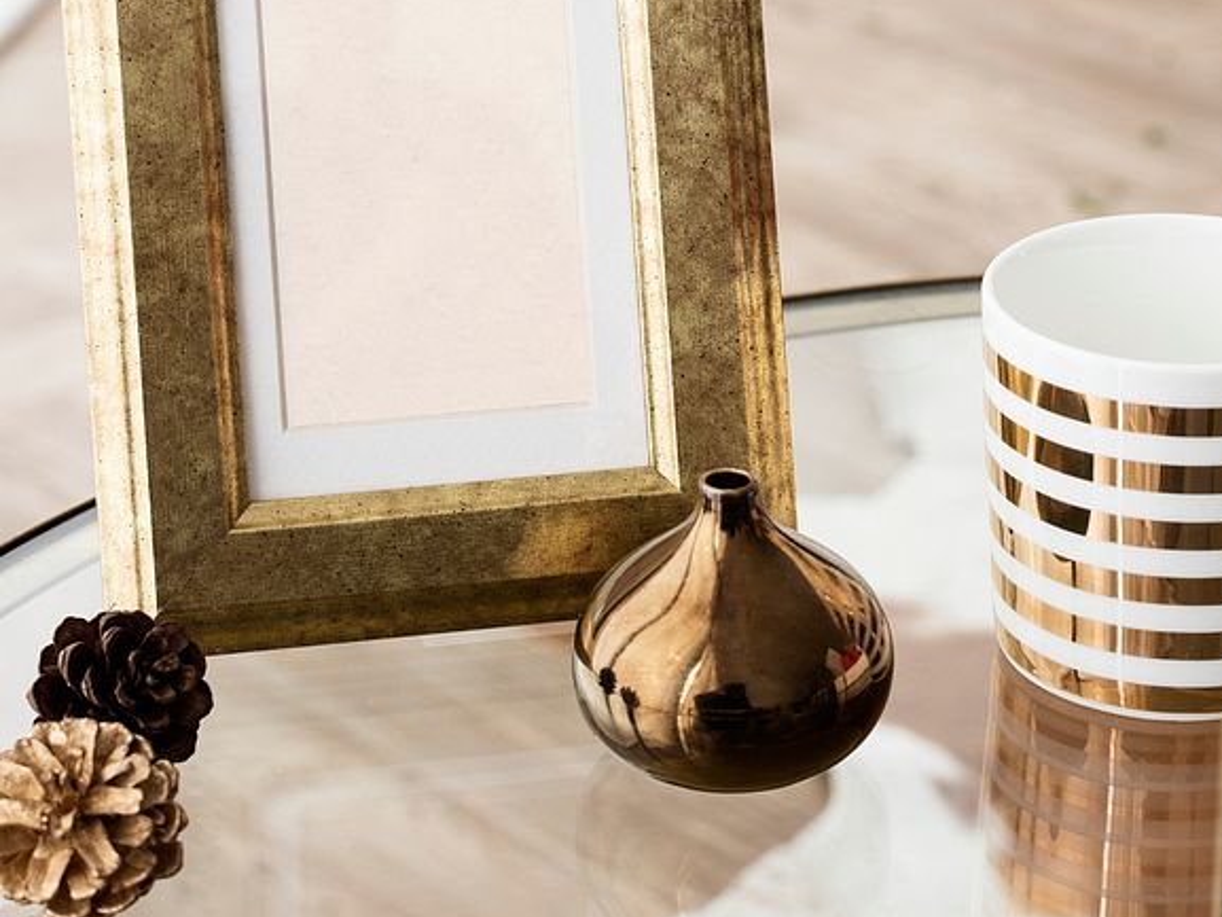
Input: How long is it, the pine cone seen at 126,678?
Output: About 0.040 m.
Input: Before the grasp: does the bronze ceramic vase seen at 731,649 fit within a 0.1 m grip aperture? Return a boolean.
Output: true
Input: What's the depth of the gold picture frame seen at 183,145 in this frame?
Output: 0.938 m from the camera.
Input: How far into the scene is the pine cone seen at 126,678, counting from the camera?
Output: The camera is 0.922 m from the pine cone seen at 126,678.
